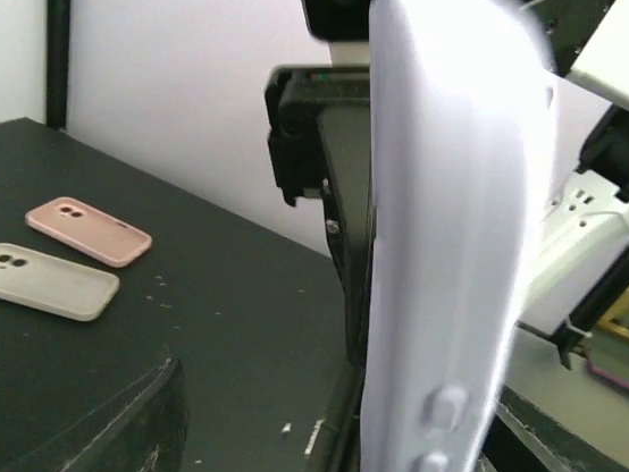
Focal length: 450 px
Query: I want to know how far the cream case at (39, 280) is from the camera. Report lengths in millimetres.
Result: about 512 millimetres
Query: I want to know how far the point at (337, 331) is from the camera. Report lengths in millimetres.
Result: about 615 millimetres
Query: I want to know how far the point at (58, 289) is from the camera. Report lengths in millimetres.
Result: about 510 millimetres
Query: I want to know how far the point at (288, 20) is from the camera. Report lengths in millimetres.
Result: about 673 millimetres
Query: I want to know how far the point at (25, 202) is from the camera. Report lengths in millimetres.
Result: about 620 millimetres
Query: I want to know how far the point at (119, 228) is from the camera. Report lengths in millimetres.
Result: about 629 millimetres
